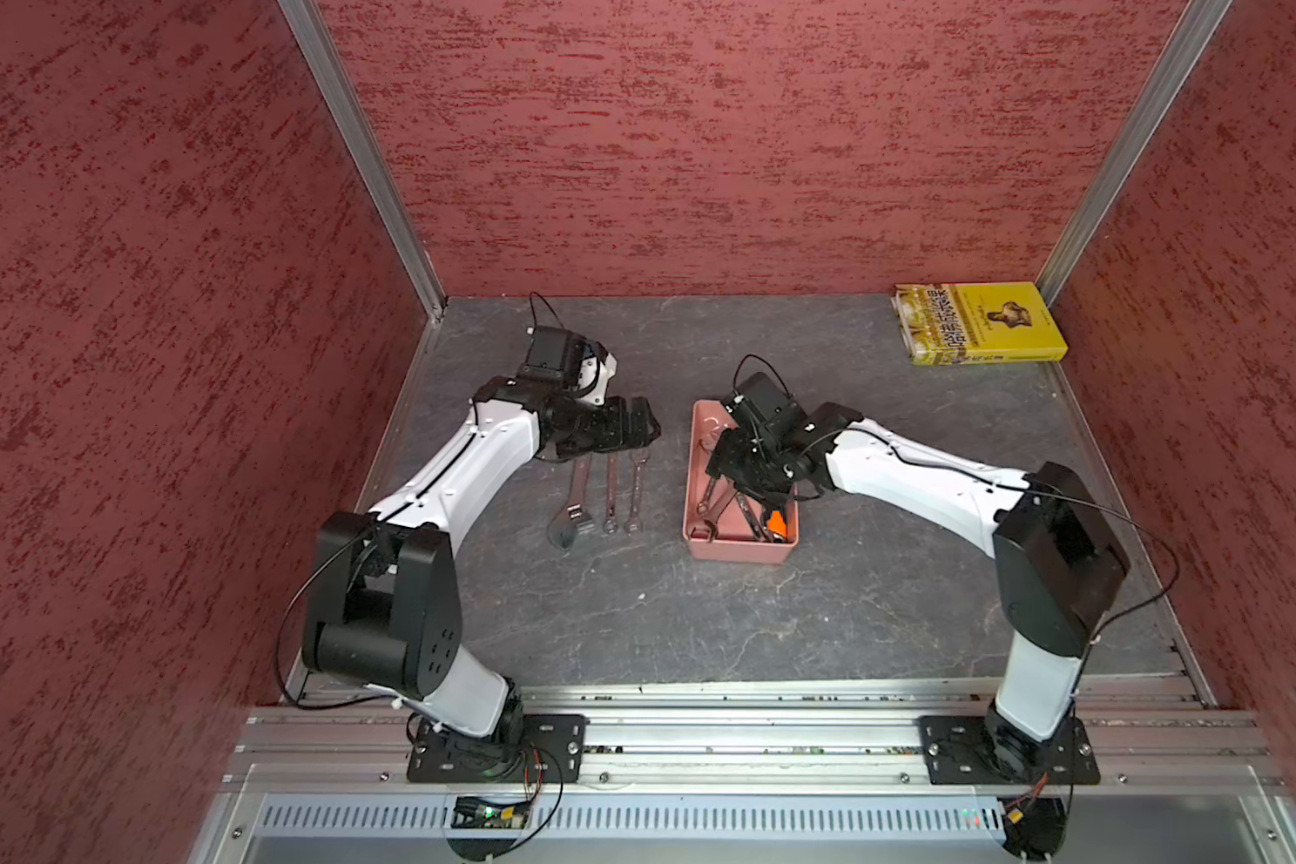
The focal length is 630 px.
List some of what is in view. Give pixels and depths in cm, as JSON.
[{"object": "small open end wrench", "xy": [635, 525], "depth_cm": 94.0}]
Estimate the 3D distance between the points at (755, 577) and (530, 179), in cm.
73.1
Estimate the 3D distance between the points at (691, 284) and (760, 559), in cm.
56.4
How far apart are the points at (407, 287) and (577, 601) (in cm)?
68.4
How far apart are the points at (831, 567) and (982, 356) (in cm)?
49.1
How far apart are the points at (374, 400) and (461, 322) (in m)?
0.219
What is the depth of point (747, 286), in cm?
124.7
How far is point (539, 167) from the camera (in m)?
1.044
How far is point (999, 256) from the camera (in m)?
1.193
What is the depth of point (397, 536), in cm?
47.2
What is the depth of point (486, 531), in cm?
93.1
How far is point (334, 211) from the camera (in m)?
0.948
